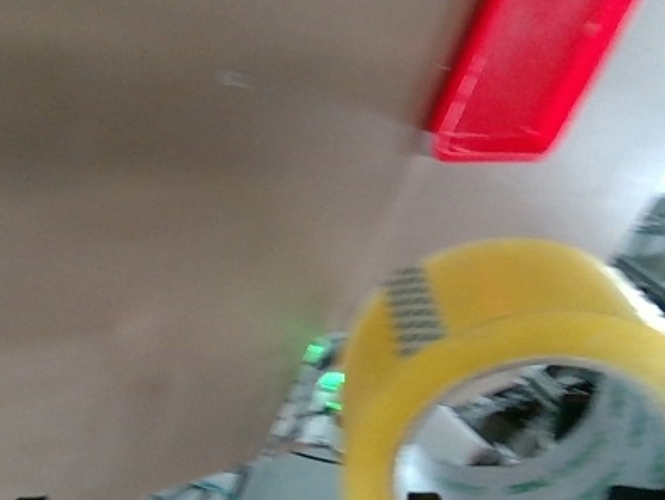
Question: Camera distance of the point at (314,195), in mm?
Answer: Roughly 772 mm from the viewpoint.

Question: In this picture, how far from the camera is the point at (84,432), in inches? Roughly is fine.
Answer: Looks like 30 in.

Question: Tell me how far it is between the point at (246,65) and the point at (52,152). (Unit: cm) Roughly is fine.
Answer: Straight line: 19 cm.

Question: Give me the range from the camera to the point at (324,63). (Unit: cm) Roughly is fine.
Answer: 67 cm from the camera.

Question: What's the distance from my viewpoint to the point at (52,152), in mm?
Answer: About 536 mm from the camera.

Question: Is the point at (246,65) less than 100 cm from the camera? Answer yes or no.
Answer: yes

